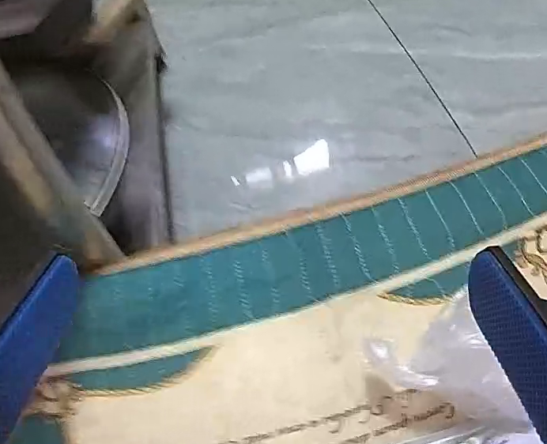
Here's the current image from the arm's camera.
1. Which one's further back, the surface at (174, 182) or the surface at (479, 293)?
the surface at (174, 182)
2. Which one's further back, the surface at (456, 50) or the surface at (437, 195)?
the surface at (456, 50)
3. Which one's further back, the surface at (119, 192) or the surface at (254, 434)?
the surface at (119, 192)
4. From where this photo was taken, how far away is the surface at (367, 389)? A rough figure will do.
10 inches
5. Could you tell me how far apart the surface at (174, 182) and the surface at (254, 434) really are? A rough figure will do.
19 inches
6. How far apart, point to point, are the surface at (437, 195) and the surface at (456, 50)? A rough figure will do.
21 inches
